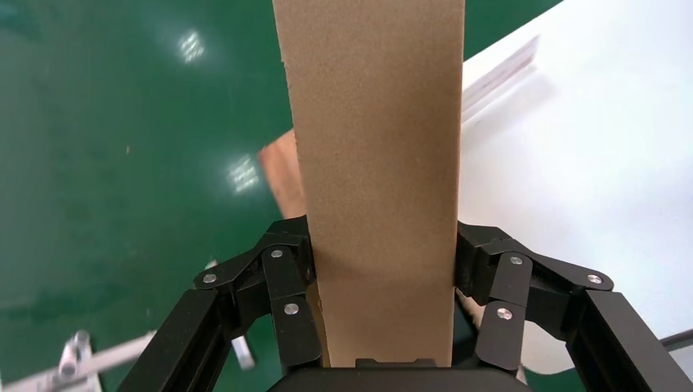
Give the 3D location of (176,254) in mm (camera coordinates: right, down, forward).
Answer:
(-372, 118, 773)

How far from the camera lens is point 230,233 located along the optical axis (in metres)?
0.73

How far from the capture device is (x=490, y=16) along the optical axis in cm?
61.4

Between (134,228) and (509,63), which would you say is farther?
(134,228)

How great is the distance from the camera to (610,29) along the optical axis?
55.5 centimetres

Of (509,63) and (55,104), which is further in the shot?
(55,104)

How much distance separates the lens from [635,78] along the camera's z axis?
55.1 cm

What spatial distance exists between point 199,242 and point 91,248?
12.53 inches

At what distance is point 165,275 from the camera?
788 millimetres

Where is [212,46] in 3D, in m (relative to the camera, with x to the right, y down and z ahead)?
(-0.266, -0.306, 0.700)

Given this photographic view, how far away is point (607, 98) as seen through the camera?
56.6cm

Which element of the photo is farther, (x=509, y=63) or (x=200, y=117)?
(x=200, y=117)

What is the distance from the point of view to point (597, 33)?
56.1 centimetres

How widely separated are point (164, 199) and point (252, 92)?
0.31m

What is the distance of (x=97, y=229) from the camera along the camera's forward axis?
0.84m

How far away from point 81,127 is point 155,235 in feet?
1.05

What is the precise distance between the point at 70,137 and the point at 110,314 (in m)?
0.43

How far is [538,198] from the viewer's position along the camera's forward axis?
61.6 centimetres

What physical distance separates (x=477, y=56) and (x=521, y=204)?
26.7 centimetres

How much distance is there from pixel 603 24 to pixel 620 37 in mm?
34

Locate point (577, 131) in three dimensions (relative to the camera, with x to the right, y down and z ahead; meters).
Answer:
(0.382, -0.114, 0.586)
